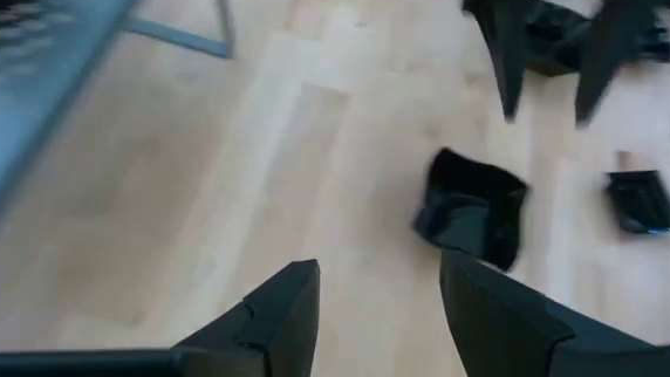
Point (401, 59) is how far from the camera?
Roughly 15 inches from the viewpoint.
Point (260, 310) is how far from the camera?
Roughly 3 inches from the viewpoint.
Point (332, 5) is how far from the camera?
Roughly 16 inches from the viewpoint.
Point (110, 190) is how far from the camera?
Roughly 12 inches from the viewpoint.
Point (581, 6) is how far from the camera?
Roughly 18 inches from the viewpoint.
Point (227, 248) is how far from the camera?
Roughly 12 inches from the viewpoint.
